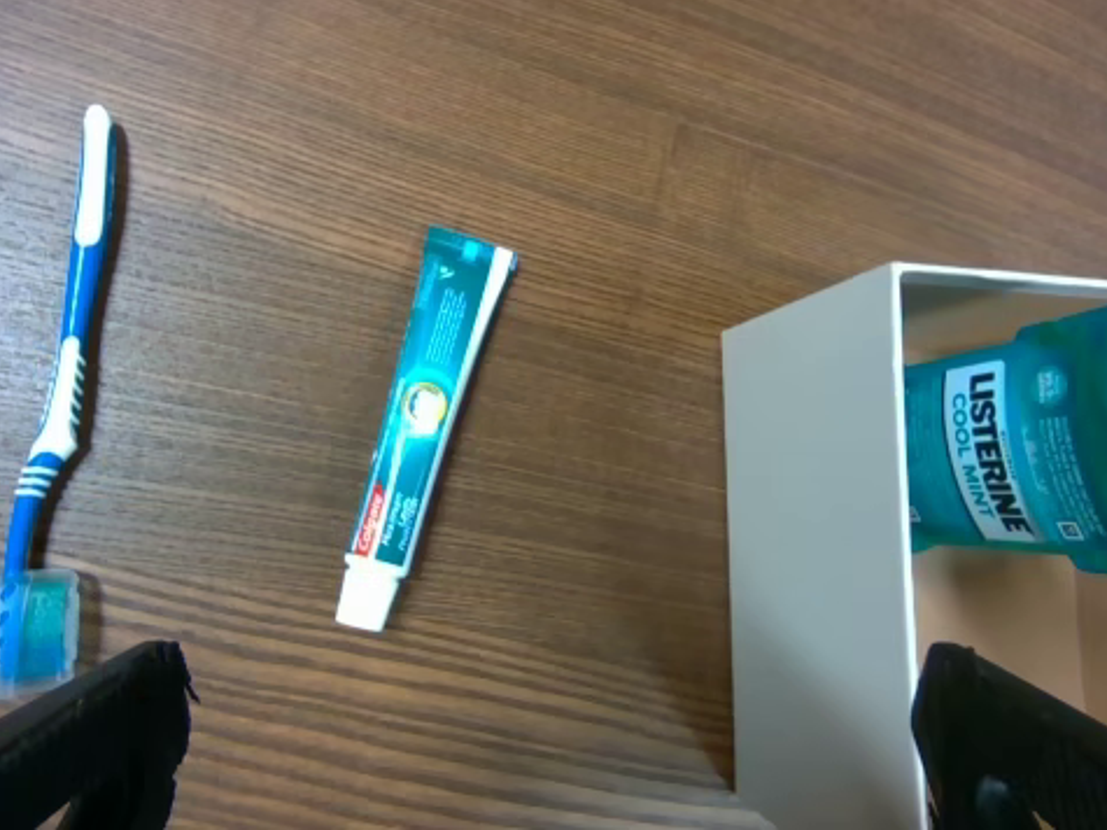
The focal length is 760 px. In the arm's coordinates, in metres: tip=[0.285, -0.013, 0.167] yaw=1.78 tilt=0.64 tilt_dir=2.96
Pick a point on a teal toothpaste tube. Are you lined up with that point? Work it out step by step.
Teal toothpaste tube: pixel (464, 266)
Going straight down, the gripper lands at: (414, 571)
Error right in the image ≈ 0.014 m
Error up in the image ≈ 0.109 m
Image right, in the arm's axes = (cos(yaw), sin(yaw)) = (cos(1.78), sin(1.78)) = (-0.208, 0.978)
Image up, in the arm's axes = (-sin(yaw), cos(yaw)) = (-0.978, -0.208)
Move = error right * image right + error up * image up = 0.014 * (-0.208, 0.978) + 0.109 * (-0.978, -0.208) = (-0.110, -0.009) m
Goal = tip + move = (0.285, -0.013) + (-0.110, -0.009) = (0.175, -0.022) m
Length of the move = sqrt((-0.110)^2 + (-0.009)^2) = 0.110 m
Lined up (within 0.02 m)? 0.110 >= 0.02, so no
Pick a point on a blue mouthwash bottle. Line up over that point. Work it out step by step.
Blue mouthwash bottle: pixel (1091, 446)
Going straight down, the gripper lands at: (414, 571)
Error right in the image ≈ 0.159 m
Error up in the image ≈ 0.039 m
Image right, in the arm's axes = (cos(yaw), sin(yaw)) = (cos(1.78), sin(1.78)) = (-0.208, 0.978)
Image up, in the arm's axes = (-sin(yaw), cos(yaw)) = (-0.978, -0.208)
Move = error right * image right + error up * image up = 0.159 * (-0.208, 0.978) + 0.039 * (-0.978, -0.208) = (-0.071, 0.147) m
Goal = tip + move = (0.285, -0.013) + (-0.071, 0.147) = (0.214, 0.134) m
Length of the move = sqrt((-0.071)^2 + 0.147^2) = 0.163 m
Lined up already (within 0.02 m)? 0.163 >= 0.02, so no
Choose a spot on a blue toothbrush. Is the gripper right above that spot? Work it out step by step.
Blue toothbrush: pixel (33, 595)
Going straight down, the gripper lands at: (414, 571)
Error right in the image ≈ -0.114 m
Error up in the image ≈ -0.006 m
Image right, in the arm's axes = (cos(yaw), sin(yaw)) = (cos(1.78), sin(1.78)) = (-0.208, 0.978)
Image up, in the arm's axes = (-sin(yaw), cos(yaw)) = (-0.978, -0.208)
Move = error right * image right + error up * image up = -0.114 * (-0.208, 0.978) + (-0.006) * (-0.978, -0.208) = (0.030, -0.110) m
Goal = tip + move = (0.285, -0.013) + (0.030, -0.110) = (0.315, -0.123) m
Length of the move = sqrt(0.030^2 + (-0.110)^2) = 0.114 m
Lined up (within 0.02 m)? 0.114 >= 0.02, so no
